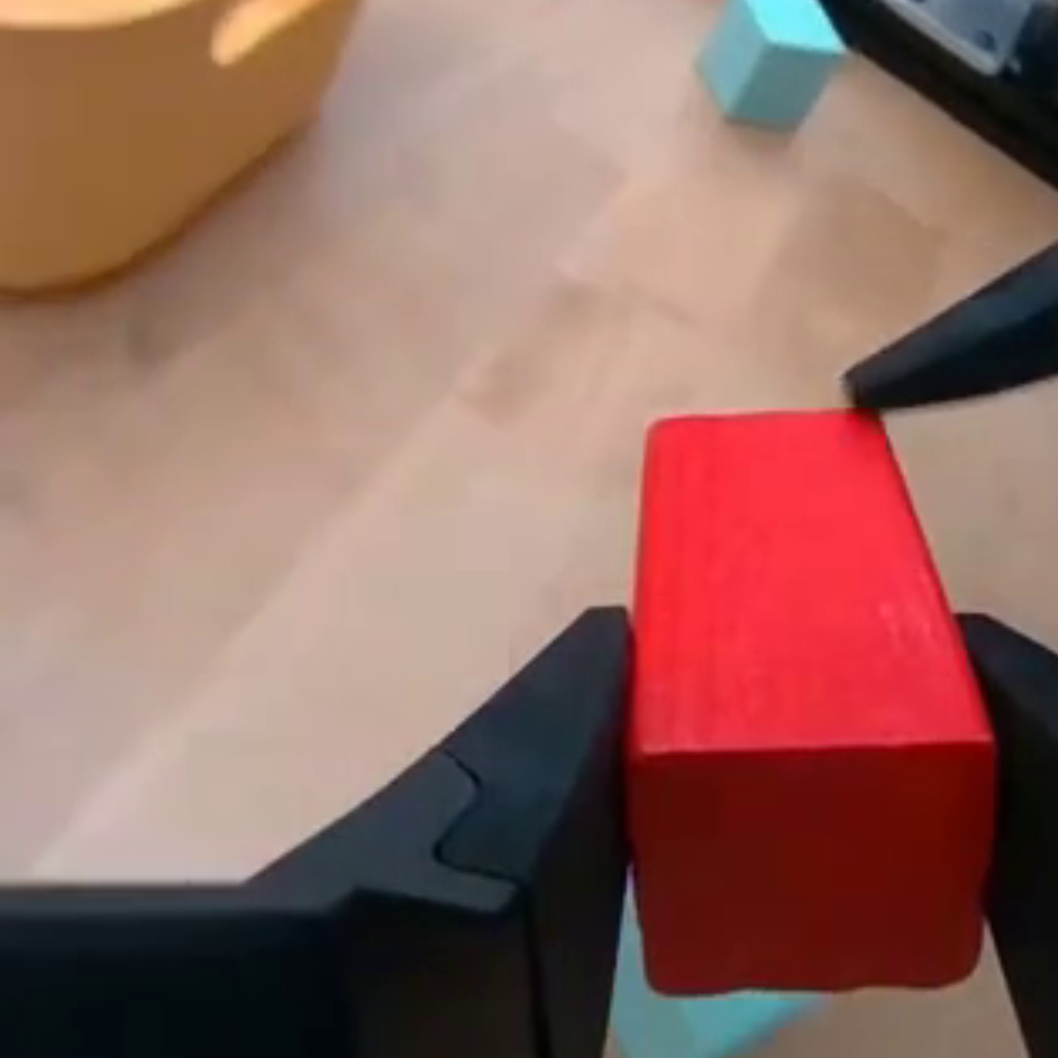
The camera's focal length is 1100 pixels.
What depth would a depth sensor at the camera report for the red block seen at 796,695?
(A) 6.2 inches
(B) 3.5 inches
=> B
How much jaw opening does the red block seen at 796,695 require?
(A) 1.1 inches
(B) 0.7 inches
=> A
